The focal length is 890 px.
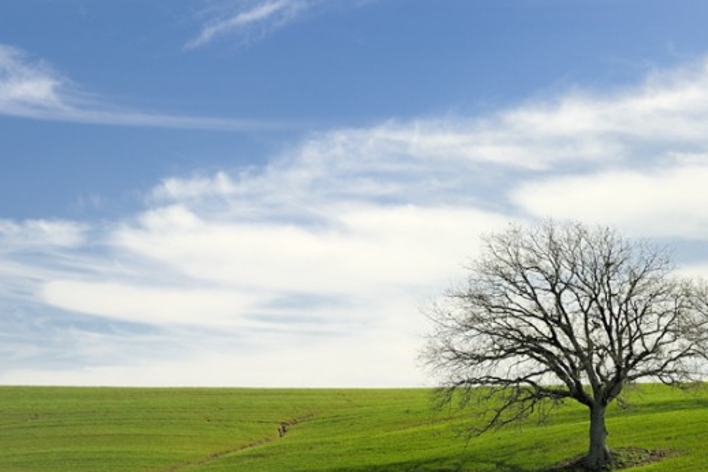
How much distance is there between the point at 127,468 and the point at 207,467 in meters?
5.10

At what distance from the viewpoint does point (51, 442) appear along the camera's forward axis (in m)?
70.8

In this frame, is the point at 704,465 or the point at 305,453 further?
the point at 305,453

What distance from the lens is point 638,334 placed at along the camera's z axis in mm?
50081

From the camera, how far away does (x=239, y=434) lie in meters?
76.2

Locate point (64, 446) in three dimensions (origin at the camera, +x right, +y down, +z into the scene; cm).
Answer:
(-2149, 1577, 6779)

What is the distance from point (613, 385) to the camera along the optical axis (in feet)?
163

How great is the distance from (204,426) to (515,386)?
37.2 m

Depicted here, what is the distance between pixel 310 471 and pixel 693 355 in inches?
909

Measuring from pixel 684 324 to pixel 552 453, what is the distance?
428 inches

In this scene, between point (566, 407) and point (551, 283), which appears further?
point (566, 407)

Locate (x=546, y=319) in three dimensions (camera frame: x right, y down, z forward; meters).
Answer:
(11.03, 4.82, 50.68)

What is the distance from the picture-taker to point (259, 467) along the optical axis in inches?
2223

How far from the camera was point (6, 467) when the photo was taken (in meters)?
59.9

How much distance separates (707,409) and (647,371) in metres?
17.1

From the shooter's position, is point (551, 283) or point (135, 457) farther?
point (135, 457)

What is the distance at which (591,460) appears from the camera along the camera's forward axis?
47.9 meters

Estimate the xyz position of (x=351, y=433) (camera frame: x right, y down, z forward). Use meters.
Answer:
(-0.13, 16.04, 72.42)

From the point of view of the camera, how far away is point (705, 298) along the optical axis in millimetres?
75889

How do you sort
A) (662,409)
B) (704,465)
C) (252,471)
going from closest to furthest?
(704,465), (252,471), (662,409)

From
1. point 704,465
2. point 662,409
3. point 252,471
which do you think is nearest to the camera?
point 704,465

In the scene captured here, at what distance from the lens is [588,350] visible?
50.0 meters

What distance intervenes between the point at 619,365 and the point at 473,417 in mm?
25510
